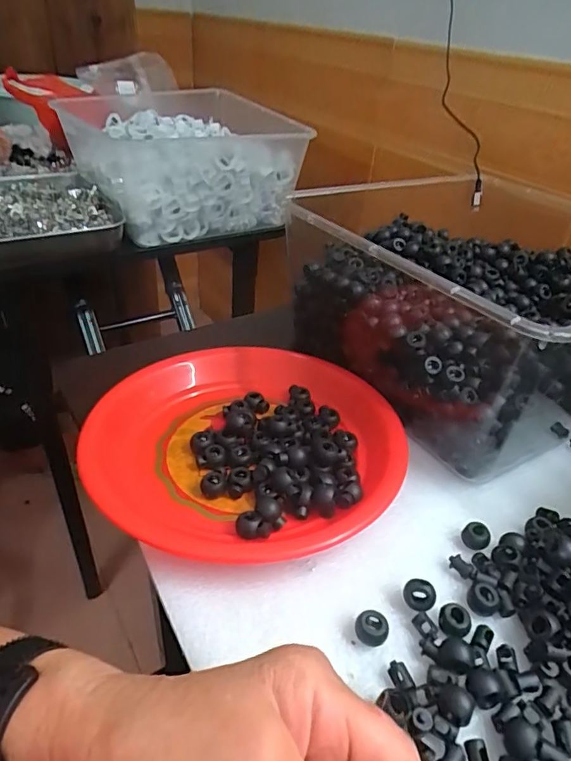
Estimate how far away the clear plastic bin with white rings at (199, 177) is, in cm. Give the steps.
Edge pixels: (71, 155), (315, 134)
Actual size: about 38.4 cm
Size in the image = sqrt((315 - 71)^2 + (155 - 134)^2) = 245 px
Focal length: about 500 px
Distance = focal length * actual size / size in the image = 500 * 38.4 / 245 = 78.4 cm
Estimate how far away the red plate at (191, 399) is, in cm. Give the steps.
Edge pixels: (77, 454), (409, 454)
Actual size: about 24.8 cm
Size in the image = 409 - 77 = 332 px
Distance = focal length * actual size / size in the image = 500 * 24.8 / 332 = 37.3 cm
